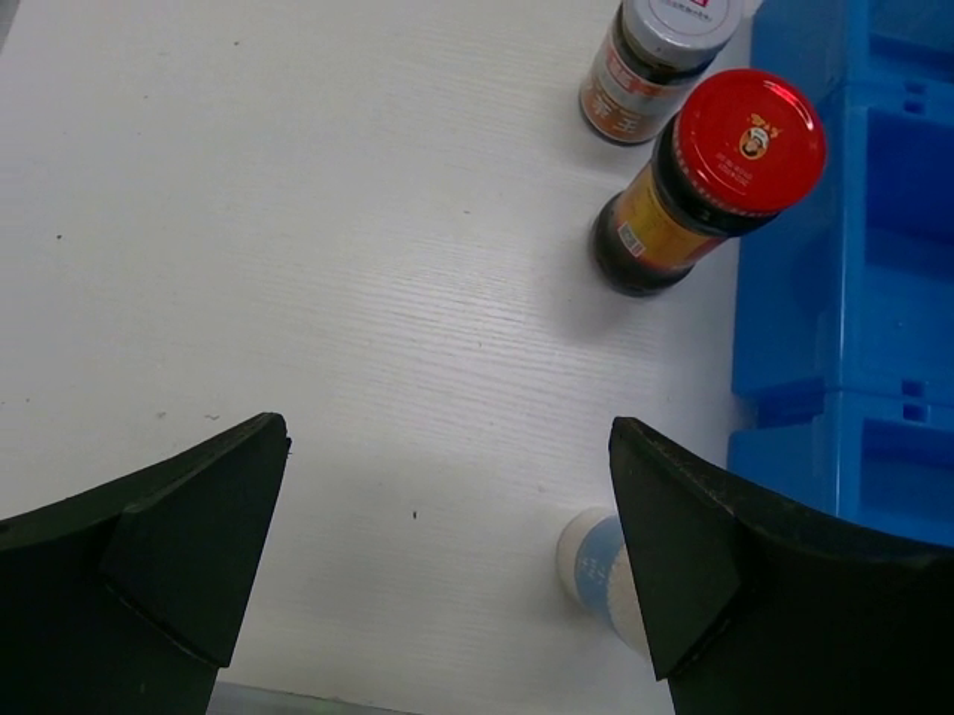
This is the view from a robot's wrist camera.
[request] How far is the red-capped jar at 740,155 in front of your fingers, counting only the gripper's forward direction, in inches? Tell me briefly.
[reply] Roughly 5.5 inches ahead of the tips.
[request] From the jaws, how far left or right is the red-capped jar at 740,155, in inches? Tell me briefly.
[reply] Should be 4.7 inches right.
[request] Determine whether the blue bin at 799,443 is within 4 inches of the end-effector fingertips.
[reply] no
